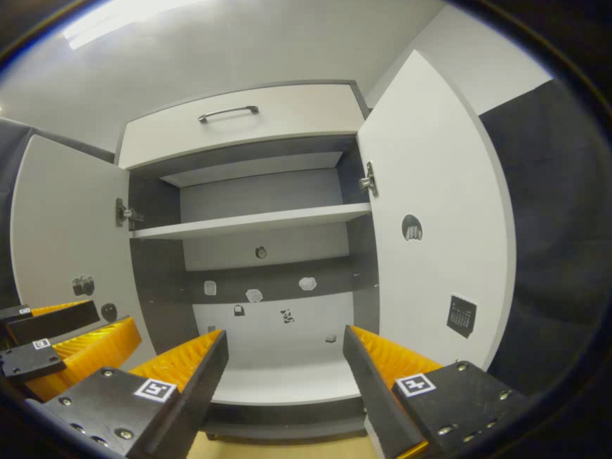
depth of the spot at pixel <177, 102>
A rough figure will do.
about 37cm
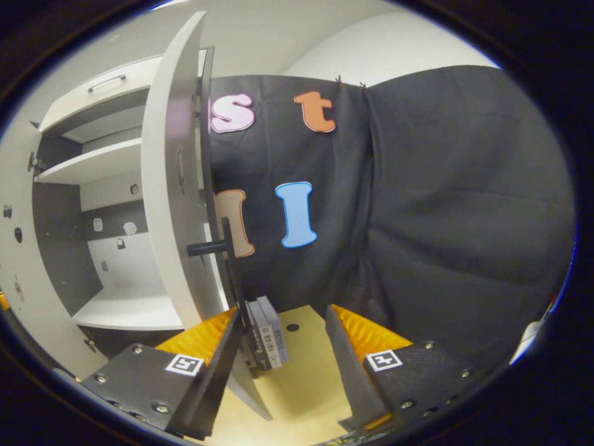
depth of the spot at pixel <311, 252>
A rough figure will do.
about 112cm
